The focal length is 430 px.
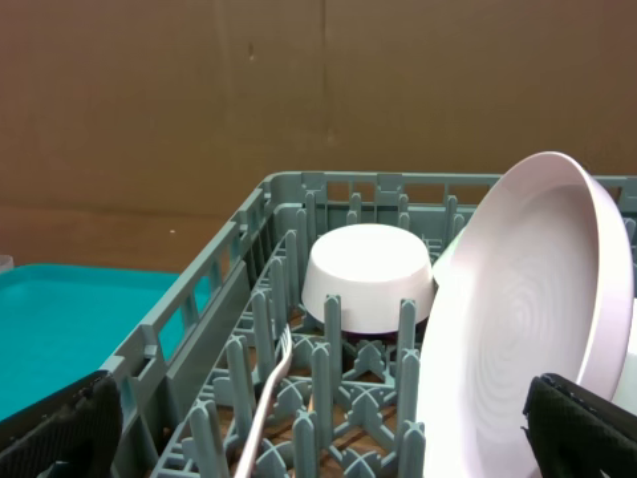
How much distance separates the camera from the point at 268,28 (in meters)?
0.549

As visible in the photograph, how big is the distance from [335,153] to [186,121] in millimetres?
225

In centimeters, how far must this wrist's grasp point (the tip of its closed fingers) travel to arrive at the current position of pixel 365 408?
22.2

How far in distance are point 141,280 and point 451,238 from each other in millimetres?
363

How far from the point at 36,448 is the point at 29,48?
0.767 meters

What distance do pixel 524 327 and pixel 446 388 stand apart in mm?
76

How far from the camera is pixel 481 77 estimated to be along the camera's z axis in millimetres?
517

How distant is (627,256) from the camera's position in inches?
5.95

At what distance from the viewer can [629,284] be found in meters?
0.146

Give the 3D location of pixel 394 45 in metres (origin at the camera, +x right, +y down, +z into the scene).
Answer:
(0.094, -0.237, 0.525)

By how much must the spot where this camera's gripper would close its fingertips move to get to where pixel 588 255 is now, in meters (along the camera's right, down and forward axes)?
(0.121, -0.027, 0.097)

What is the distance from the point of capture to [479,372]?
273 mm

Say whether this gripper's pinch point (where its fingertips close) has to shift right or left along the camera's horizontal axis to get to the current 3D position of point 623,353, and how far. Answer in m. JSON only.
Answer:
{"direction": "right", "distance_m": 0.100}

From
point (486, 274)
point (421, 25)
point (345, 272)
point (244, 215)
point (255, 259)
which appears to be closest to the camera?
point (486, 274)

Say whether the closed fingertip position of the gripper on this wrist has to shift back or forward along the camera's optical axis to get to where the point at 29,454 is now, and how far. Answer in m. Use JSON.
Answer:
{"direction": "back", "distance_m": 0.028}

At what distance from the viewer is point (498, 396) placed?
24.6 cm

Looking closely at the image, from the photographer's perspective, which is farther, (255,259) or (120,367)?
(255,259)

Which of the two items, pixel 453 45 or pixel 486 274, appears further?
pixel 453 45

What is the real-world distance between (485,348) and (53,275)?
487mm

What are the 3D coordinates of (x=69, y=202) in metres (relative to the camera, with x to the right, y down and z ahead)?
(-0.433, -0.064, 0.752)

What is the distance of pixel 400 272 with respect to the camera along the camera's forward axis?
326 mm

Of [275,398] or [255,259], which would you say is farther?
[255,259]

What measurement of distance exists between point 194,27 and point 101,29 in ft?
0.478

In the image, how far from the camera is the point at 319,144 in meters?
0.598

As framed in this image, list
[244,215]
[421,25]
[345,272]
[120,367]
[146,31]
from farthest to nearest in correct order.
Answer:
[146,31] → [421,25] → [244,215] → [345,272] → [120,367]

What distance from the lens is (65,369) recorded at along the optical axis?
376mm

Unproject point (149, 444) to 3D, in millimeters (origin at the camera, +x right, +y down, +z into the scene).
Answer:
(-104, 126, 264)
